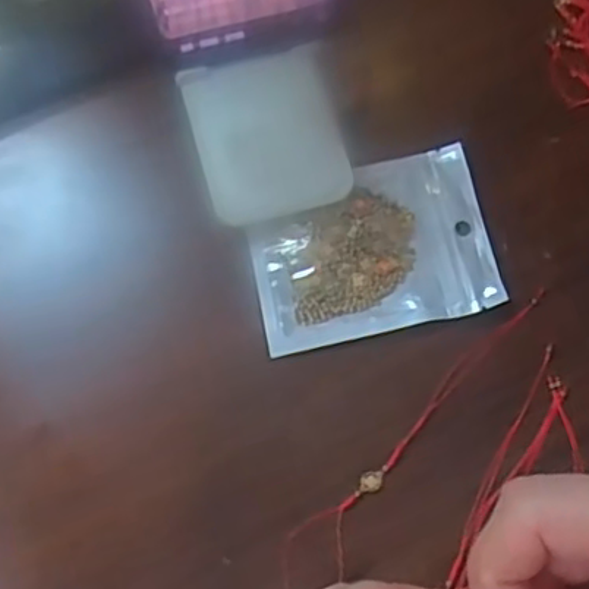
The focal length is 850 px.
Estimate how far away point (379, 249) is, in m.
0.385
